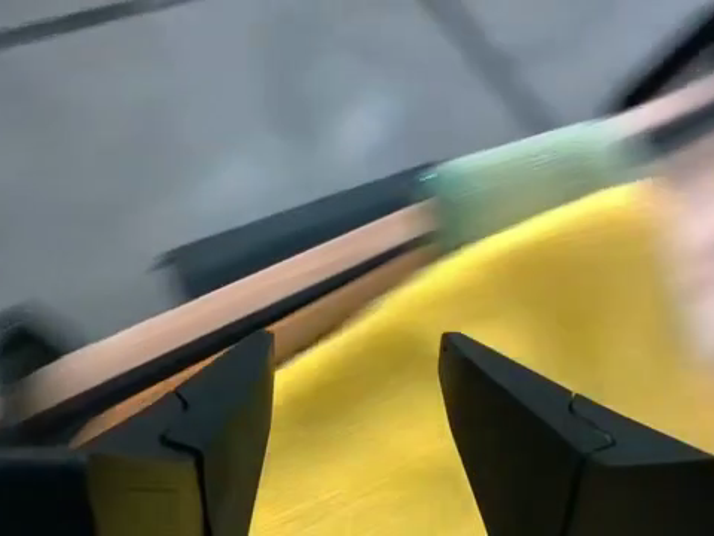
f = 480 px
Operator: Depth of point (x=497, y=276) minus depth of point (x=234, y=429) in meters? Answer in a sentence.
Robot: The offset in depth of point (x=497, y=276) relative to point (x=234, y=429) is 0.13 m.
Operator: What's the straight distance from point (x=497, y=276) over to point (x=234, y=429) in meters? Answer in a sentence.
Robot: The real-world distance between point (x=497, y=276) and point (x=234, y=429) is approximately 0.16 m.
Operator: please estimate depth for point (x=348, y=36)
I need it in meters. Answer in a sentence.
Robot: The range from the camera to point (x=348, y=36) is 1.68 m.
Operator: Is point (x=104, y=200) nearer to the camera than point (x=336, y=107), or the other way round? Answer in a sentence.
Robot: Of point (x=336, y=107) and point (x=104, y=200), the one in front from the camera's view is point (x=104, y=200).
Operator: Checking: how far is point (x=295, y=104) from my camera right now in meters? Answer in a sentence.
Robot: The camera sees point (x=295, y=104) at a depth of 1.52 m.
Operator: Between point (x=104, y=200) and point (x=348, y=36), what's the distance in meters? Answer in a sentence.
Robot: The segment joining point (x=104, y=200) and point (x=348, y=36) has a length of 0.99 m.
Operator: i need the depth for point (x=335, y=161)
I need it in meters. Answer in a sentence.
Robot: The distance between the lens and point (x=335, y=161) is 1.47 m.
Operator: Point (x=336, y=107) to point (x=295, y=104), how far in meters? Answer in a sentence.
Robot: Measured in 3D, the distance from point (x=336, y=107) to point (x=295, y=104) is 0.13 m.
